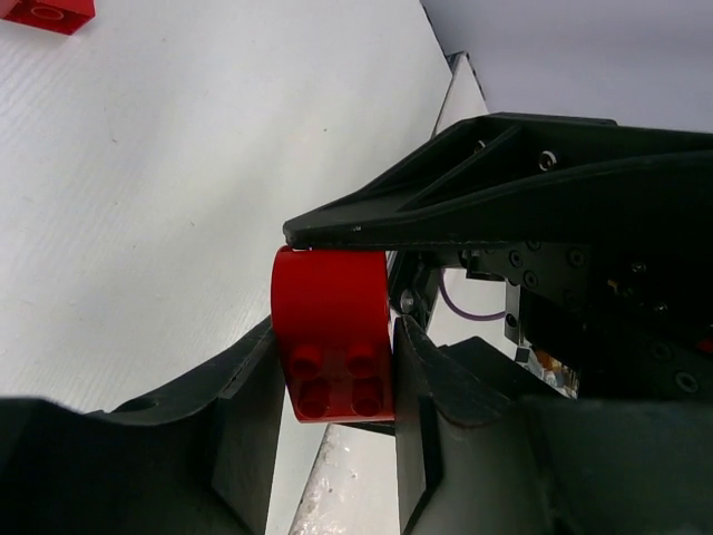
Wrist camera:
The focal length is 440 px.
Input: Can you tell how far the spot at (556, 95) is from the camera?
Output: around 63.4 centimetres
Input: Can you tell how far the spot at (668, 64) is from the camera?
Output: around 54.0 centimetres
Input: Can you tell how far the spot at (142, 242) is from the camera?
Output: around 26.8 centimetres
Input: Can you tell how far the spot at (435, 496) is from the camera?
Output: around 6.6 centimetres
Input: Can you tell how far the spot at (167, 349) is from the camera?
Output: around 28.5 centimetres
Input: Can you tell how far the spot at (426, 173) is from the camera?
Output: around 14.8 centimetres
